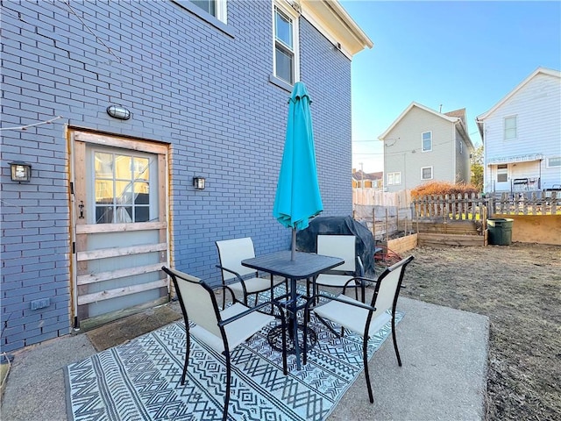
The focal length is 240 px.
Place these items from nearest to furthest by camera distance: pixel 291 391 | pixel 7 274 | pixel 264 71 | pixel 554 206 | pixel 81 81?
pixel 291 391, pixel 7 274, pixel 81 81, pixel 264 71, pixel 554 206

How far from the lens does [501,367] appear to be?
2141 millimetres

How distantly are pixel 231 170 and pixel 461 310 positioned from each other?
403cm

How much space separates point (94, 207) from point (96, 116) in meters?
1.08

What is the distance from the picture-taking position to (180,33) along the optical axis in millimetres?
3637

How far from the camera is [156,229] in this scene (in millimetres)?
3473

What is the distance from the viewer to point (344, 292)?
9.98 feet

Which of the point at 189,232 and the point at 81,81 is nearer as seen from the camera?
the point at 81,81

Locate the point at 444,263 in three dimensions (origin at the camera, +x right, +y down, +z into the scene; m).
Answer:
(4.01, 1.29, 5.96)

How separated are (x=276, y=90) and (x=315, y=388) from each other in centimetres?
519

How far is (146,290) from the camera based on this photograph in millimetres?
3379

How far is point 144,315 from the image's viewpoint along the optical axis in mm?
3162

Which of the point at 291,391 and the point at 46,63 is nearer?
the point at 291,391

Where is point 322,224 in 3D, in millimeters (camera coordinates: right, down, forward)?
(855, 297, 5012)

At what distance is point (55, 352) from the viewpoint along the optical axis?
7.83ft

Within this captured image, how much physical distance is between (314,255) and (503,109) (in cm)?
1736

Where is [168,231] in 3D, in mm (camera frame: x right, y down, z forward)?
(-1633, 314, 3566)

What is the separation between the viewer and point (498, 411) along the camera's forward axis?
1.69 meters

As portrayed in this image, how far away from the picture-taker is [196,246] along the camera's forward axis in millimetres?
3855

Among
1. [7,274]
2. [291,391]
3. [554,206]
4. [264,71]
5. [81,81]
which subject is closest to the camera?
[291,391]

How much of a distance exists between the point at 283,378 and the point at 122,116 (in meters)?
3.39

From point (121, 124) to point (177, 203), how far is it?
1225 mm
